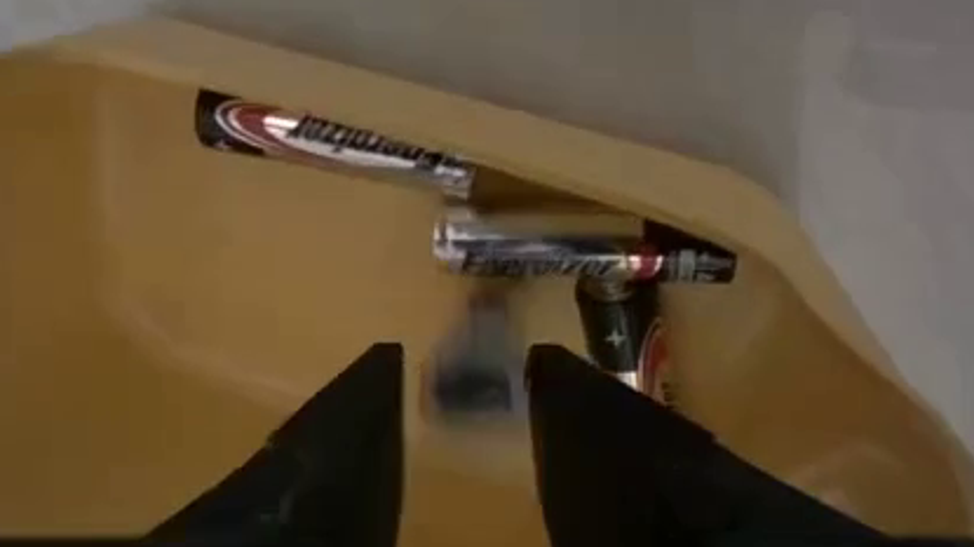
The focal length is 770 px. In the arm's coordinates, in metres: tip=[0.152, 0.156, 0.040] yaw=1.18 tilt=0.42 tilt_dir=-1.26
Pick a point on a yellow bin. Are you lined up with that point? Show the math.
Yellow bin: pixel (191, 275)
Where the gripper would land: (507, 267)
Error right in the picture ≈ -0.072 m
Error up in the picture ≈ -0.028 m
Picture right, in the arm's axes = (cos(yaw), sin(yaw)) = (cos(1.18), sin(1.18)) = (0.381, 0.925)
Picture up, in the arm's axes = (-sin(yaw), cos(yaw)) = (-0.925, 0.381)
Move = error right · picture right + error up · picture up = -0.072 · (0.381, 0.925) + (-0.028) · (-0.925, 0.381) = (-0.002, -0.077) m
New position = tip + move = (0.152, 0.156) + (-0.002, -0.077) = (0.150, 0.079) m
Length of the move = √((-0.002)² + (-0.077)²) = 0.077 m
Lined up (within 0.02 m)? 0.077 ≥ 0.02, so no
